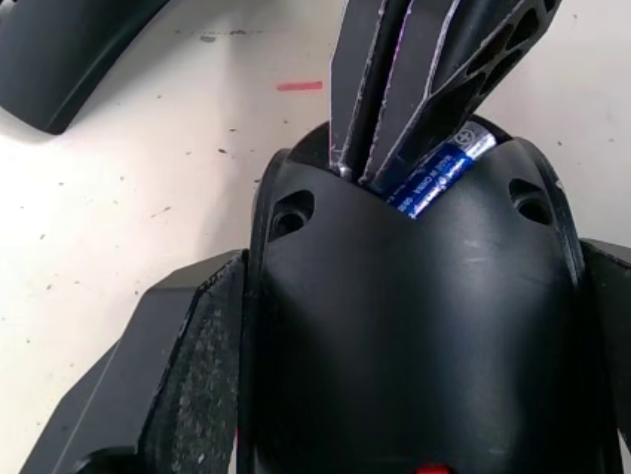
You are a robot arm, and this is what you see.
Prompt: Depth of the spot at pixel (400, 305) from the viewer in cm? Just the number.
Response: 8.4

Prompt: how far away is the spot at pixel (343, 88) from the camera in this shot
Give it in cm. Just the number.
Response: 9.0

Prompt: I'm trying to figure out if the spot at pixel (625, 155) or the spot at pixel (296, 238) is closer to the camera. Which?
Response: spot at pixel (296, 238)

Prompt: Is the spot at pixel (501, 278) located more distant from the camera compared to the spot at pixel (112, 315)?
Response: No

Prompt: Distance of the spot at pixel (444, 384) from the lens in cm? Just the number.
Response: 7.9

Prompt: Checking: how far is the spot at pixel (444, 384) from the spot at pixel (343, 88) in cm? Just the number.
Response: 4.6

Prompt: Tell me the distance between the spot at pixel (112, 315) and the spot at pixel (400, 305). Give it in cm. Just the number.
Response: 6.4

